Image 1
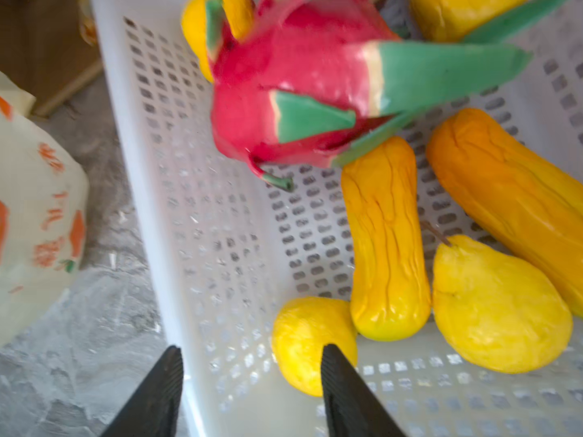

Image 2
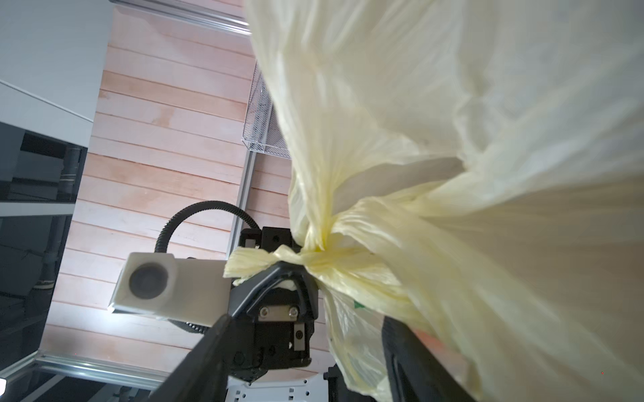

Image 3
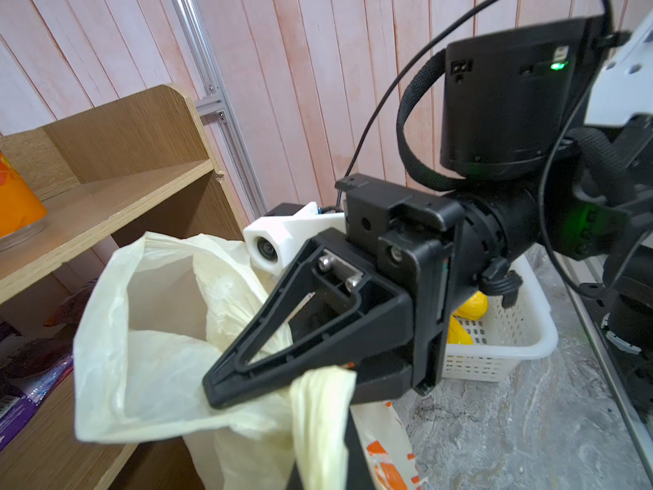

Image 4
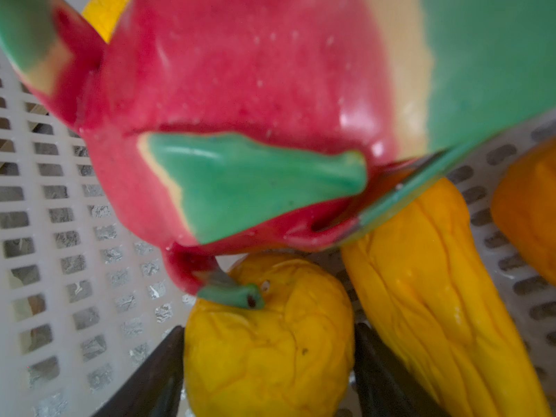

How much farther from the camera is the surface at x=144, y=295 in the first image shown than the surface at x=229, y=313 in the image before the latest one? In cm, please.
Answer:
14.4 centimeters
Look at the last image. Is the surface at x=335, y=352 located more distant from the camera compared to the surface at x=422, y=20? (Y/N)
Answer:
Y
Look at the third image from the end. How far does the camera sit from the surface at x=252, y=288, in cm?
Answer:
13.3 centimeters
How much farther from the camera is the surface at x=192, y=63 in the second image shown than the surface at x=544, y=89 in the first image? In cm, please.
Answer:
53.2 centimeters
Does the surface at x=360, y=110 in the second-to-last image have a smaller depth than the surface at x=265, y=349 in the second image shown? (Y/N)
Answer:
N
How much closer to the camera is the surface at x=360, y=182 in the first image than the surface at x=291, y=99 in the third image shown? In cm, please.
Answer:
51.7 centimeters
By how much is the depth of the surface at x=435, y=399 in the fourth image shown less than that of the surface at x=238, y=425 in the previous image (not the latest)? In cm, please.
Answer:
3.2 centimeters
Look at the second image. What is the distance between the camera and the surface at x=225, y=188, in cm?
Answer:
70.7 centimeters
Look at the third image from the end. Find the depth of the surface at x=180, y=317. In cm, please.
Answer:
15.8 centimeters
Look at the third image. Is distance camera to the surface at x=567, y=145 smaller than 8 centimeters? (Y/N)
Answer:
N
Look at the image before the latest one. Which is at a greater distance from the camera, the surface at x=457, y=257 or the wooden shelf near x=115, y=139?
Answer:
the wooden shelf near x=115, y=139
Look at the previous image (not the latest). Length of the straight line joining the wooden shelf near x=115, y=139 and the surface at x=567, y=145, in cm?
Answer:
45.6 centimeters
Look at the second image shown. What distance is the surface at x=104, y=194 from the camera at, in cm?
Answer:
69.5 centimeters
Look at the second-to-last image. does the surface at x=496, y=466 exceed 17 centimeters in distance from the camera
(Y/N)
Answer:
Y
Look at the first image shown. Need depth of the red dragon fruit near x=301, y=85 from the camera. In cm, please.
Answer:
13.2 centimeters
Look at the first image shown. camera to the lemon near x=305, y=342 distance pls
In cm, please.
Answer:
17.1 centimeters
